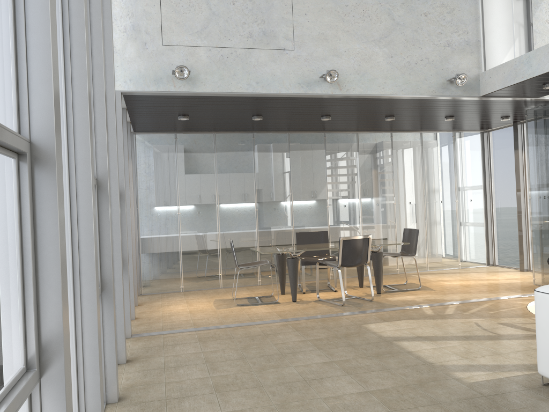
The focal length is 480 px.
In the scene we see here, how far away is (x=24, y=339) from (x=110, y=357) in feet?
6.50

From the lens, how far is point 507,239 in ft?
29.9

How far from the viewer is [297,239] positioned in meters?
7.93

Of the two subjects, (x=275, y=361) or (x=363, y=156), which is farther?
(x=363, y=156)

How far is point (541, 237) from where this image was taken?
7.04 m

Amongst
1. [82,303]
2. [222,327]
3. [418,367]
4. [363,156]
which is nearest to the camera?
[82,303]

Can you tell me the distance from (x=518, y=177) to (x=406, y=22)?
417 centimetres

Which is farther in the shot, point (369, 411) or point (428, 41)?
point (428, 41)

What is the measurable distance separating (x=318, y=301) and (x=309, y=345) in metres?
2.12

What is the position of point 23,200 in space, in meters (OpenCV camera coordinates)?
(-0.83, -0.02, 1.58)

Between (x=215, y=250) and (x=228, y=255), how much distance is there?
0.25 metres

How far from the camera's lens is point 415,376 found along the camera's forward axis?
365 centimetres

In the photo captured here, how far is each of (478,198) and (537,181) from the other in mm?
2378

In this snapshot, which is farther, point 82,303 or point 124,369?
point 124,369

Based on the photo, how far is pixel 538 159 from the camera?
23.1 feet

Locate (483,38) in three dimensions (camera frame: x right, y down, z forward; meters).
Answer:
(2.78, -2.22, 6.31)

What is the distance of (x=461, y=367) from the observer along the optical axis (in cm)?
381

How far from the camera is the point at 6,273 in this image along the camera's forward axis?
142cm

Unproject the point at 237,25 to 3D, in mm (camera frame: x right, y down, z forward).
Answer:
(-432, -2092, 5515)

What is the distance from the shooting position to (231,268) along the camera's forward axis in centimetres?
824

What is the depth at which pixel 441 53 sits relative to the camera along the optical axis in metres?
6.15

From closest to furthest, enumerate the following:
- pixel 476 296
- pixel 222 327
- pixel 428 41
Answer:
1. pixel 222 327
2. pixel 428 41
3. pixel 476 296

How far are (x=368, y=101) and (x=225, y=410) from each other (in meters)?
4.43
